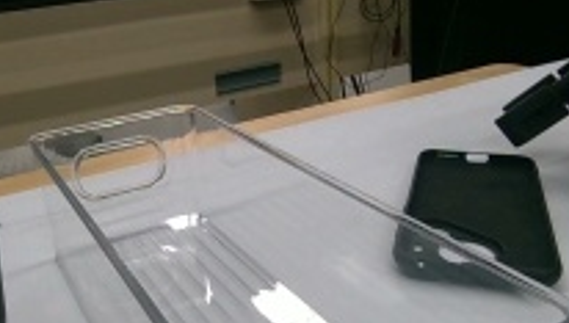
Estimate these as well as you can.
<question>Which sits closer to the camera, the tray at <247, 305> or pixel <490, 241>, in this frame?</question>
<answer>The tray at <247, 305> is closest.</answer>
